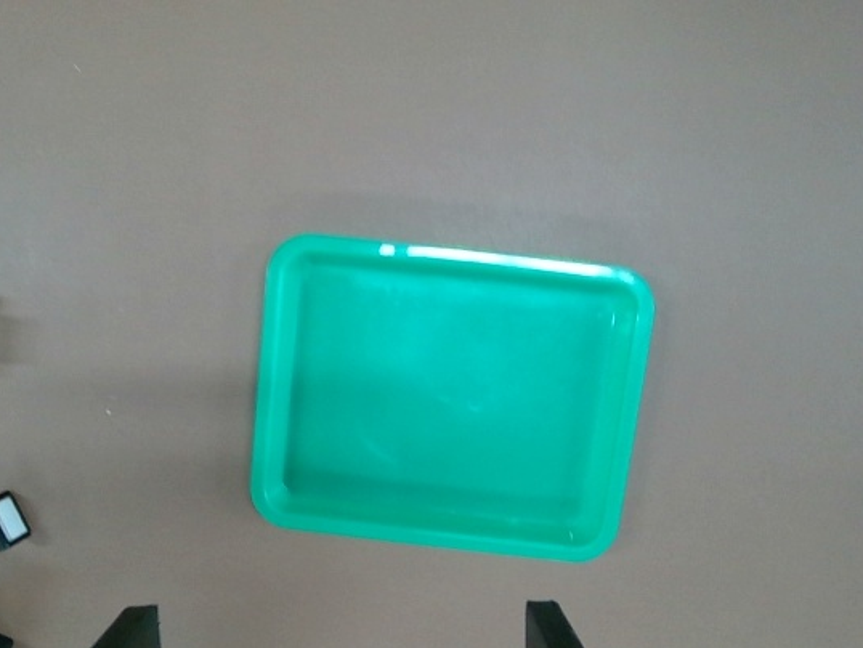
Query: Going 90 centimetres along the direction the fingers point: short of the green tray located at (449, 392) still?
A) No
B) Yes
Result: A)
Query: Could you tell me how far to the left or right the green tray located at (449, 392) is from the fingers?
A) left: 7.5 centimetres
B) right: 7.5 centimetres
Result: B)
